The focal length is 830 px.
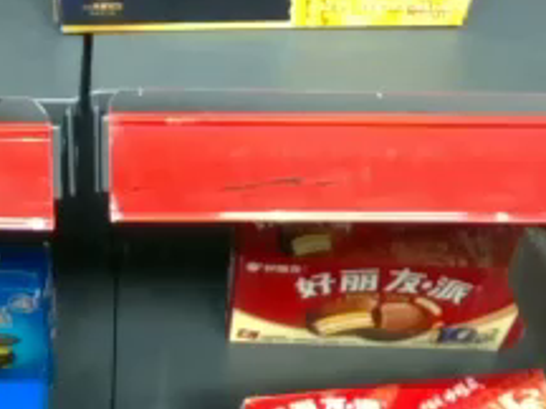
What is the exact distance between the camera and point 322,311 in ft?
2.17

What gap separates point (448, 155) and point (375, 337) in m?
0.41

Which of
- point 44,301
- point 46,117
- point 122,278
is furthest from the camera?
point 122,278

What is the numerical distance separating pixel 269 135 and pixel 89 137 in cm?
6.3

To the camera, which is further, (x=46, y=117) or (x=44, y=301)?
(x=44, y=301)

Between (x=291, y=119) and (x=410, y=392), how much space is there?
31.0 cm

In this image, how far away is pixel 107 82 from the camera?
0.29m

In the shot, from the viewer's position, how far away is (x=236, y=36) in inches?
12.36

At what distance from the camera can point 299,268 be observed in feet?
2.06

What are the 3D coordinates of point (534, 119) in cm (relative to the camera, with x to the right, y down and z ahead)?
(8.7, -2.8, 30.2)

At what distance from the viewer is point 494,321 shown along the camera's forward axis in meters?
0.68

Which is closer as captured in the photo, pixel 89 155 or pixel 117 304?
pixel 89 155

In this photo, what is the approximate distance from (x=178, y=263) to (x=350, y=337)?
16.0cm

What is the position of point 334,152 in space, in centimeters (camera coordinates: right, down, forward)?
(1.9, -1.7, 29.3)

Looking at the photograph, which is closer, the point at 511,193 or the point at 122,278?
the point at 511,193

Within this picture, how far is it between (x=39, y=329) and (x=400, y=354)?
29.7 cm

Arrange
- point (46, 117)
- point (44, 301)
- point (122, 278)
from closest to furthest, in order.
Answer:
point (46, 117)
point (44, 301)
point (122, 278)

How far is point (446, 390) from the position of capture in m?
0.55

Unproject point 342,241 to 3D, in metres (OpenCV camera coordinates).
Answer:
(0.047, 0.027, 0.611)

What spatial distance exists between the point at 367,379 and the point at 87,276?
0.824 ft

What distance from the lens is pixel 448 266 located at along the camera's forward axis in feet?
2.08

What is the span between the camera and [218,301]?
0.70m

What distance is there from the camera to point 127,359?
2.145 feet
